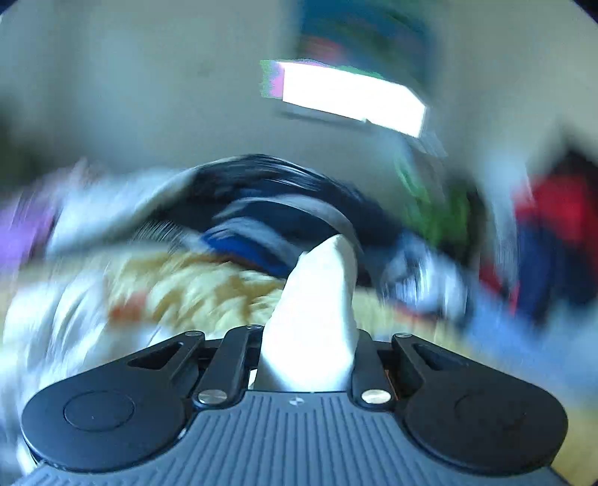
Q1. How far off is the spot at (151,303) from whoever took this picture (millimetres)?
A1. About 368 millimetres

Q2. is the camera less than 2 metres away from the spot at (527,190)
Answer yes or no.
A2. Yes

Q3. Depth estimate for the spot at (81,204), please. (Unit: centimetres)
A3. About 67.7 centimetres

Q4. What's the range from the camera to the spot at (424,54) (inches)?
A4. About 64.6 inches

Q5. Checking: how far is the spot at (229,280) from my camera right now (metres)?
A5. About 0.436 metres

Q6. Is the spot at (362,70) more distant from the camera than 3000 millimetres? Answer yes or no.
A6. No

